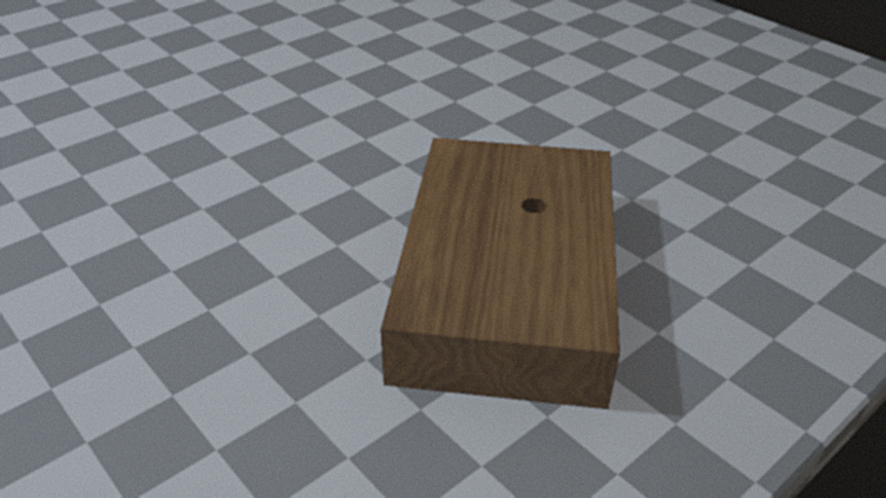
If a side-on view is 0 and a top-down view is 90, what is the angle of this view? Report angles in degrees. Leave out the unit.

39

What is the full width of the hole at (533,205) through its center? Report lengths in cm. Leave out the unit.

1.4

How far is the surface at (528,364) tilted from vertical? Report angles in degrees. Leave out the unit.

0

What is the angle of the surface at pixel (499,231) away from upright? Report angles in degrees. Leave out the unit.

90

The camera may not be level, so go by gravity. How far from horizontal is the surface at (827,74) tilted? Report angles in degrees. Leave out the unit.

0

